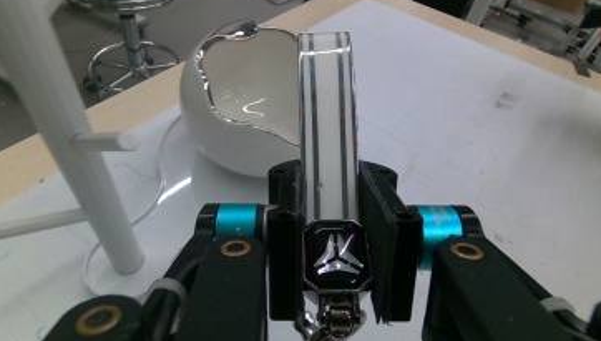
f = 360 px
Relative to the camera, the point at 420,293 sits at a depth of 271 mm.
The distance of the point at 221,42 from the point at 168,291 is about 246 mm.
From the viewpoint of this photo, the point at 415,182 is 363 mm away.
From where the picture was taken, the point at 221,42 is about 276 mm away.
